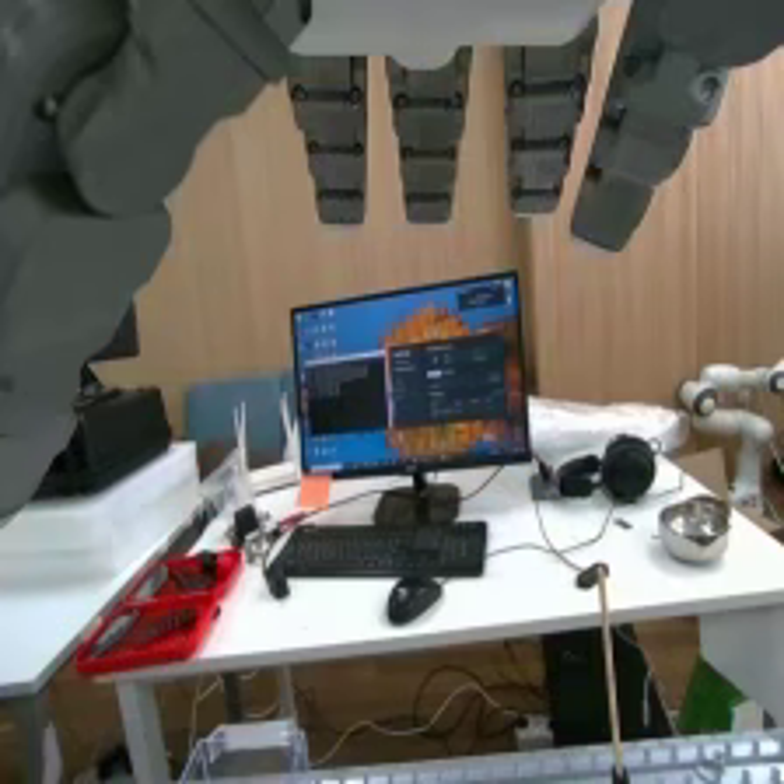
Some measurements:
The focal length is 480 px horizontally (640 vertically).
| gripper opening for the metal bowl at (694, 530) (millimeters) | 109 |
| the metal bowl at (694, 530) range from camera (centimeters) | 82.5 |
